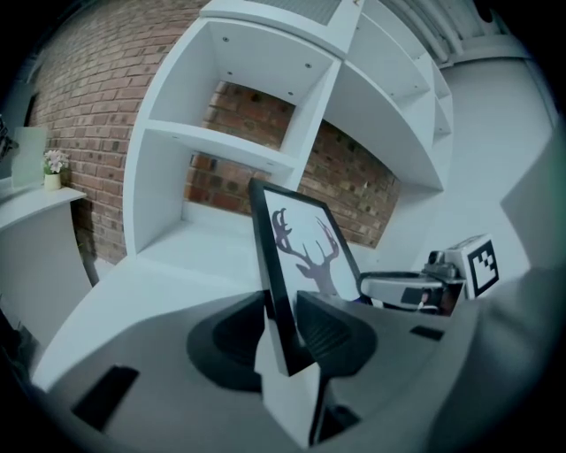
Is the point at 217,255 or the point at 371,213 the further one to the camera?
the point at 371,213

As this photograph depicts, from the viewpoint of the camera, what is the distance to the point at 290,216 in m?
0.147

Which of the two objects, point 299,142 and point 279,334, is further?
point 299,142

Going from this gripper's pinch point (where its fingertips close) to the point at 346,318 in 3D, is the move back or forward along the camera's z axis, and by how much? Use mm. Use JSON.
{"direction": "back", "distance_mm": 53}

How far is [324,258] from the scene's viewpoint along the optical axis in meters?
0.142

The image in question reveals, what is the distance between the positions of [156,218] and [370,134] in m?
0.676

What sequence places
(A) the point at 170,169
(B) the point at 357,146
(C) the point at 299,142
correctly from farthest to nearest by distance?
(B) the point at 357,146 → (A) the point at 170,169 → (C) the point at 299,142

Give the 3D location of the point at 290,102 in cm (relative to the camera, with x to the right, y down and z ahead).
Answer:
(3.1, -41.7, 35.1)

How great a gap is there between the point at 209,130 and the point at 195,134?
0.020m

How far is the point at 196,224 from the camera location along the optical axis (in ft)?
1.313

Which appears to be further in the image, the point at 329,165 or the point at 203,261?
the point at 329,165

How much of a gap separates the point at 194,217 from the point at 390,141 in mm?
714

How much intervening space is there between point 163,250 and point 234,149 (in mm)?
260

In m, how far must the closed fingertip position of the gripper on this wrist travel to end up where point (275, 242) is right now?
0.042

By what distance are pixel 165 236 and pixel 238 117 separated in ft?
1.491

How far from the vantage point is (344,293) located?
141mm

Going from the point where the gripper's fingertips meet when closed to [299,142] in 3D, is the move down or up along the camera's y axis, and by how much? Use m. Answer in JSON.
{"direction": "up", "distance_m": 0.205}

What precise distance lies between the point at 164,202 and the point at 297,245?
33.6 cm

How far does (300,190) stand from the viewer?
54.2 centimetres

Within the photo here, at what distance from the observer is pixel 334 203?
60.6 cm

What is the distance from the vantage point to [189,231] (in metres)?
0.348

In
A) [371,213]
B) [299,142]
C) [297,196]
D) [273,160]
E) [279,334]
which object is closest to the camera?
[279,334]

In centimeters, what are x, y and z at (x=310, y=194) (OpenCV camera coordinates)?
(12.8, -14.0, 56.0)

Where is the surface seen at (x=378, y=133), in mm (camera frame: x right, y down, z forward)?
(322, -308, 328)

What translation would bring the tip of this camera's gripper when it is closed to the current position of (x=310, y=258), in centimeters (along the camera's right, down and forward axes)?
(2.2, -2.0, 2.3)

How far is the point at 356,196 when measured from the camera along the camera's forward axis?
62.7cm

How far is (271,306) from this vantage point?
9.9 cm
